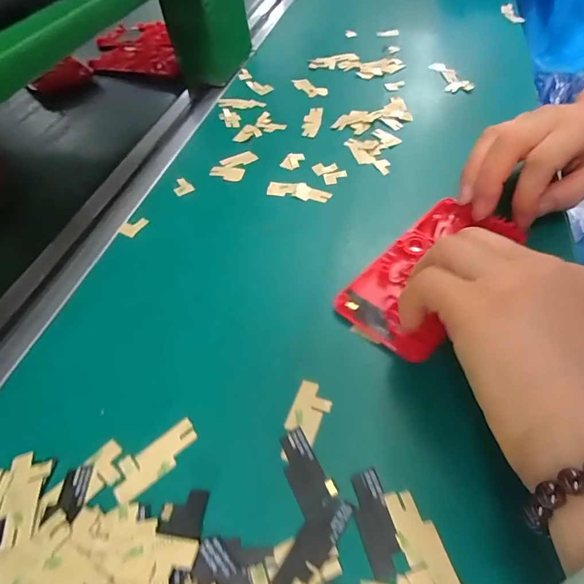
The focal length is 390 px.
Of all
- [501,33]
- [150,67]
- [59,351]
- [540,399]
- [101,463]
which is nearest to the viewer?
[540,399]

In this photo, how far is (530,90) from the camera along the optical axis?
2.074 ft

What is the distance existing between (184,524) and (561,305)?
0.169m

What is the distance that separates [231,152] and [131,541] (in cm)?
28.8

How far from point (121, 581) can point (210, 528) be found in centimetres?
3.4

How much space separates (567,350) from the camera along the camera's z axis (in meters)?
0.119

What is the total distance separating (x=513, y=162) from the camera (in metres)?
0.231

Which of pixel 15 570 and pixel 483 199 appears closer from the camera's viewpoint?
pixel 15 570

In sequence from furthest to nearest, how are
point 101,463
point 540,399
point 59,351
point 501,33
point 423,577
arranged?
1. point 501,33
2. point 59,351
3. point 101,463
4. point 423,577
5. point 540,399

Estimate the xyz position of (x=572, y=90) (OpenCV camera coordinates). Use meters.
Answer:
(0.529, -0.375, 0.711)

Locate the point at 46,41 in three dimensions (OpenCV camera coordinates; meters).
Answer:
(-0.122, -0.126, 0.223)

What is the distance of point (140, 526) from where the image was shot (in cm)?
15.8

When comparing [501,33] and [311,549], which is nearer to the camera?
[311,549]

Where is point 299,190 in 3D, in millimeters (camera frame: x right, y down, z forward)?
(8, -74, 301)

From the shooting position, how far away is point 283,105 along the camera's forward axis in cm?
38.9

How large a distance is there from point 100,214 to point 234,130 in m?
0.140

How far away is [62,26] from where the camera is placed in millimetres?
232

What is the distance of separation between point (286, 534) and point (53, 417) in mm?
127

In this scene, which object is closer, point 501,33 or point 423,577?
point 423,577

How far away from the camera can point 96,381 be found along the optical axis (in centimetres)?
21.3

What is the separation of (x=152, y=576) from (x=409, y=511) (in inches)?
4.02

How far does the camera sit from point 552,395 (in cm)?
11.2

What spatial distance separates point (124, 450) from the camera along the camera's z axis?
0.606 ft
